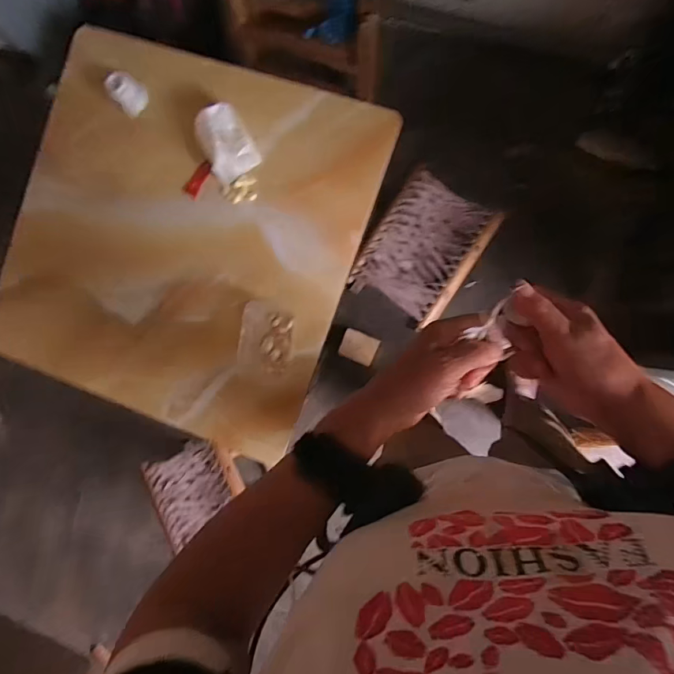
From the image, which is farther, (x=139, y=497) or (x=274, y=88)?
(x=139, y=497)

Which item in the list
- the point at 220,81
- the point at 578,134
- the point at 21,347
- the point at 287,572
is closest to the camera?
the point at 287,572

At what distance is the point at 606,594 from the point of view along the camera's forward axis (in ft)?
0.686

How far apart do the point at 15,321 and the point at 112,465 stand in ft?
1.932

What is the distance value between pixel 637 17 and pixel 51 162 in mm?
1348

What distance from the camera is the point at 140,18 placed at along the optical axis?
3.748 feet

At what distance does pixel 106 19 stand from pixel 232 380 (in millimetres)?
1023

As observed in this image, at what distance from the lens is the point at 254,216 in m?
0.928

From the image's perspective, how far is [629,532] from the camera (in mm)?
242

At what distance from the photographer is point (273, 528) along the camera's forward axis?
31.7cm

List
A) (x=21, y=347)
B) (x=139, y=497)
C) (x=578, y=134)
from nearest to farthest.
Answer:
(x=21, y=347), (x=578, y=134), (x=139, y=497)

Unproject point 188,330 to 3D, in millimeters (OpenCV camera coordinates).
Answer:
(-315, -14, 916)

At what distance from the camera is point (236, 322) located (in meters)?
0.892

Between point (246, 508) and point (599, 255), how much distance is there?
4.181 feet

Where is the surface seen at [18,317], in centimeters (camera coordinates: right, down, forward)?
(-71.9, -4.5, 97.1)

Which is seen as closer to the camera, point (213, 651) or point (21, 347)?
point (213, 651)

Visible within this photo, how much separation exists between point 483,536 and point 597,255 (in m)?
1.228

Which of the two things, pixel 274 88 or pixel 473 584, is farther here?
pixel 274 88

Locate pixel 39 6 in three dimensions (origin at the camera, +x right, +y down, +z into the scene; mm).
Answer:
(-720, -799, 1043)

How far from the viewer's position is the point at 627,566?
0.220m

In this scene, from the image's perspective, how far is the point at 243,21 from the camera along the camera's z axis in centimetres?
105.1

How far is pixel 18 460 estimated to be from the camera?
1383 millimetres

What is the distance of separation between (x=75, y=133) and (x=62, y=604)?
140.9 centimetres
